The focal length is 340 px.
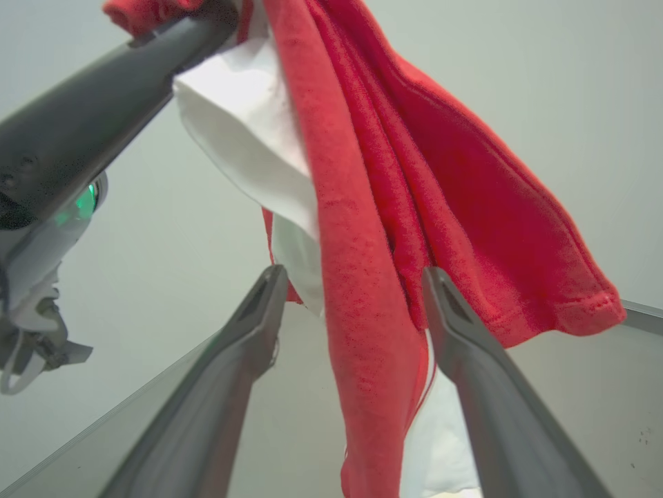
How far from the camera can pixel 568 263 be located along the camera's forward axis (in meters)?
0.109

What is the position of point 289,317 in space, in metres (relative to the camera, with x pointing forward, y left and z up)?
(0.989, 0.122, -0.202)

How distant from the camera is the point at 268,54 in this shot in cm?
10.4

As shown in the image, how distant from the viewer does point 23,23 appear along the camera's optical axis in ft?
1.697

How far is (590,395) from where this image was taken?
1.967 ft

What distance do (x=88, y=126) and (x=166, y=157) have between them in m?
0.672

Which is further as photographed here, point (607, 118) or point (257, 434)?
point (257, 434)

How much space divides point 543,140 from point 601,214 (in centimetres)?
18.3

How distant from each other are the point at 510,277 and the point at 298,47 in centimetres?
10.6

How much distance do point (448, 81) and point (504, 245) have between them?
718 mm

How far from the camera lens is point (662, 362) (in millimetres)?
617

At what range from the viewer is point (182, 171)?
2.374 feet

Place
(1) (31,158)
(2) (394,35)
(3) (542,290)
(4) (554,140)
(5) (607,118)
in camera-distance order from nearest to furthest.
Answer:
1. (1) (31,158)
2. (3) (542,290)
3. (5) (607,118)
4. (4) (554,140)
5. (2) (394,35)

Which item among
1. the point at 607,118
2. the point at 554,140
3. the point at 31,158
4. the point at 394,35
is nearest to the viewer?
the point at 31,158

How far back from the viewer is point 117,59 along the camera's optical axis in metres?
0.099

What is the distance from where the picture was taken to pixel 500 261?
0.124 metres

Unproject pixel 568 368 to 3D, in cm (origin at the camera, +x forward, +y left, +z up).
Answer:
(65.9, -49.7, -24.8)

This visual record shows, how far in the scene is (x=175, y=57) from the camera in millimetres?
106

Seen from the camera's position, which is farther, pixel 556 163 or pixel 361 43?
pixel 556 163

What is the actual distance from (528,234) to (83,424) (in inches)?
37.16

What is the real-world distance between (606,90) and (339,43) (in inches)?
26.47

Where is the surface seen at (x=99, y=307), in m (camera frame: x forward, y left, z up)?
(0.673, 0.465, -0.117)

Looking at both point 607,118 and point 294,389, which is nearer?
point 607,118
